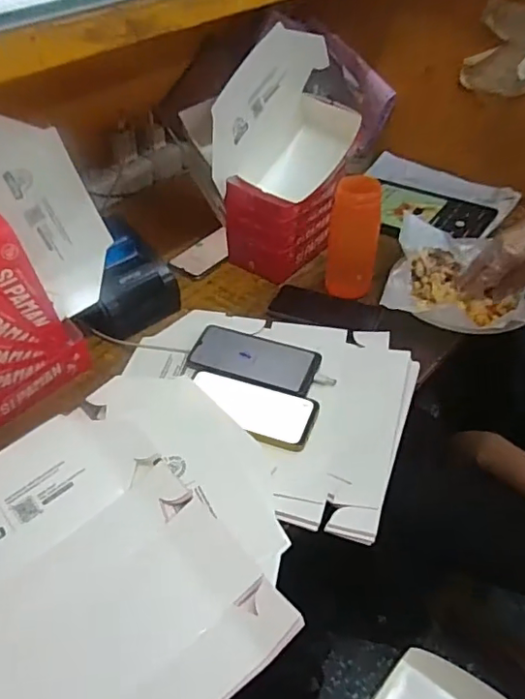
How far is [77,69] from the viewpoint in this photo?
968 millimetres

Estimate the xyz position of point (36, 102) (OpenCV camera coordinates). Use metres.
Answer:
(-0.395, -0.428, 0.960)

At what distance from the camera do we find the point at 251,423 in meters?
0.642

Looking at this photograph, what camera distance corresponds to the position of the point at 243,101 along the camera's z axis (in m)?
0.810

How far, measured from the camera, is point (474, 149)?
106.0 cm

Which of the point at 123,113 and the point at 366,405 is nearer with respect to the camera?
the point at 366,405

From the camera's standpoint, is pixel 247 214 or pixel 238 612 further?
pixel 247 214

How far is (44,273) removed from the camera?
740 mm

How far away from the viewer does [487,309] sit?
31.47 inches

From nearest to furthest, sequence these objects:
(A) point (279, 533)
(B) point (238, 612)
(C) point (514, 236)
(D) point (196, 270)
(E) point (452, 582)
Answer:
(B) point (238, 612)
(A) point (279, 533)
(C) point (514, 236)
(D) point (196, 270)
(E) point (452, 582)

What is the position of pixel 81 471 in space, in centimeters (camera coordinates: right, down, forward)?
(-19.9, 13.5, 58.2)

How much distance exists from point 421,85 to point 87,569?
3.318 ft

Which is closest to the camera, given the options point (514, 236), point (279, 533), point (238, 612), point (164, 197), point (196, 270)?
point (238, 612)

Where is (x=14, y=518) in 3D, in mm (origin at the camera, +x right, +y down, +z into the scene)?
(-259, 177, 546)

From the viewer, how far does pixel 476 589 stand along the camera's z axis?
1163 millimetres

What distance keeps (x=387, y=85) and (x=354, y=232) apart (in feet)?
1.501

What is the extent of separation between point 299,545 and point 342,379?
1.835 ft

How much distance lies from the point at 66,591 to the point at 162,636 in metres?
0.108

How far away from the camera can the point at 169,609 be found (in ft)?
1.641

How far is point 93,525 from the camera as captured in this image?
55.5 centimetres

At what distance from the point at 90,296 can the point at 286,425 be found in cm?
33.9

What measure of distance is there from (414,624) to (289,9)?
126.5 cm

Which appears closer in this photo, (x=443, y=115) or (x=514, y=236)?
(x=514, y=236)
